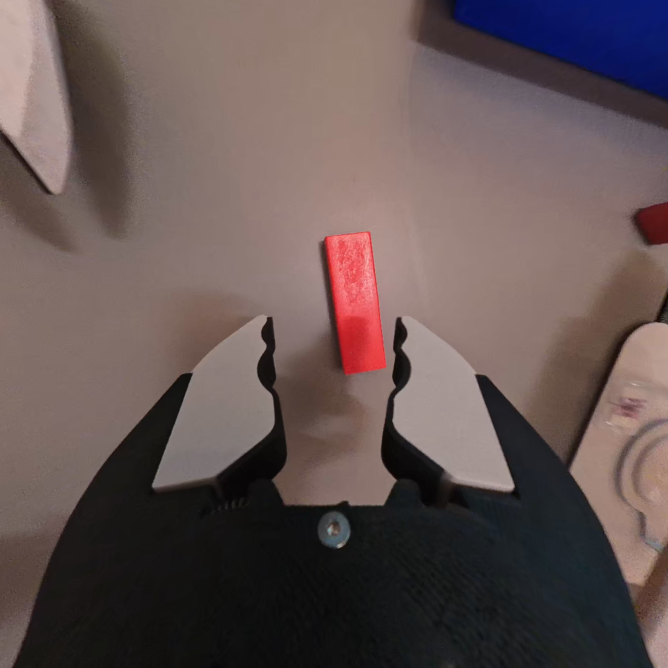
(1) Work out whether the surface at (464, 609) or the red block @ (354, 303) is the more distant one.
Solution: the red block @ (354, 303)
(2) Work out whether the surface at (489, 594) or the grey table @ (216, 144) is the more distant one.
Solution: the grey table @ (216, 144)
(3) Work out whether the surface at (649, 480) or the surface at (417, 79) is the more distant one.
Solution: the surface at (649, 480)
(4) Work out whether the surface at (197, 5) or the surface at (497, 561) is the more distant one.
Solution: the surface at (197, 5)
(5) How far is the red block @ (354, 303) to the grey table @ (216, 144)?
Solution: approximately 5.1 inches
(6) How far is the surface at (197, 5) away from the surface at (649, 480)?
Solution: approximately 18.6 inches
(7) Would the surface at (634, 414) be more than 15 inches from the camera in this shot?
Solution: nope
(8) Between the surface at (497, 561) and the surface at (489, 594), how far is it?
Solution: approximately 0.2 inches
